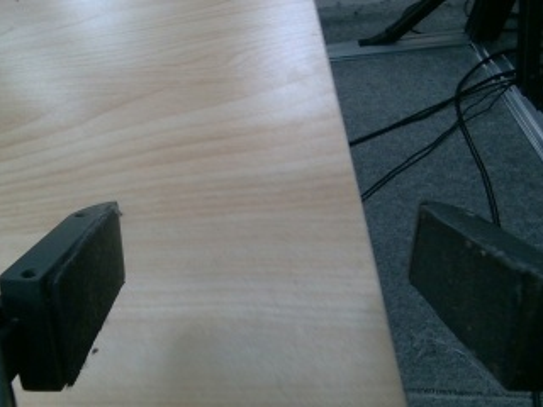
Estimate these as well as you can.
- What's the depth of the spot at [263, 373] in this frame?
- The z-distance from the camera to the spot at [263, 373] is 0.109 m.
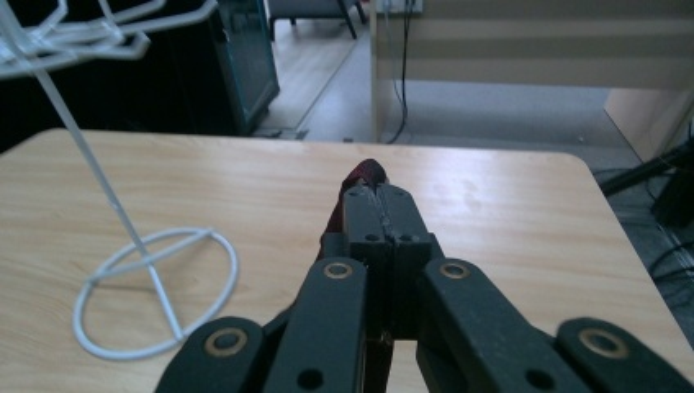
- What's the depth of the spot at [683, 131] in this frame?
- The z-distance from the camera to the spot at [683, 131] is 1.328 m.
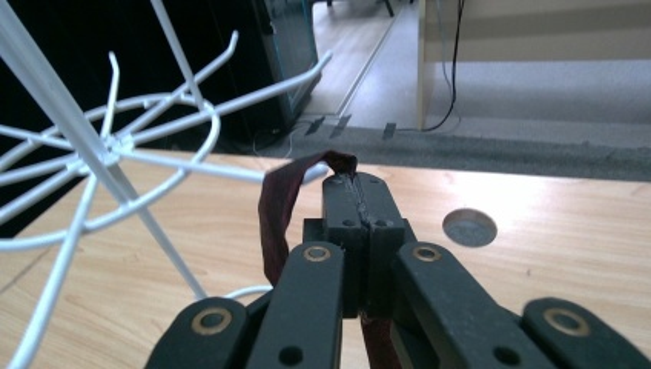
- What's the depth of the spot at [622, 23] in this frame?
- The z-distance from the camera to the spot at [622, 23] is 1.090 m.
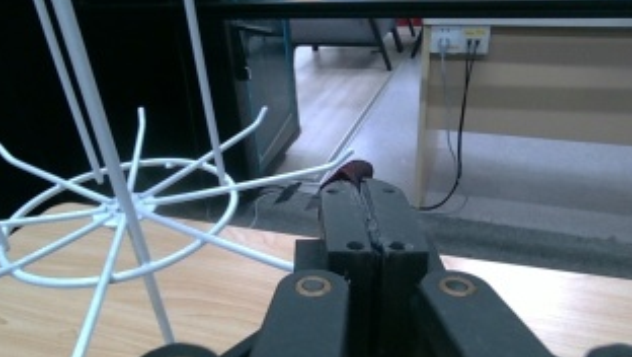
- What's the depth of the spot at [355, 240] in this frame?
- The z-distance from the camera to the spot at [355, 240] is 0.085 m.
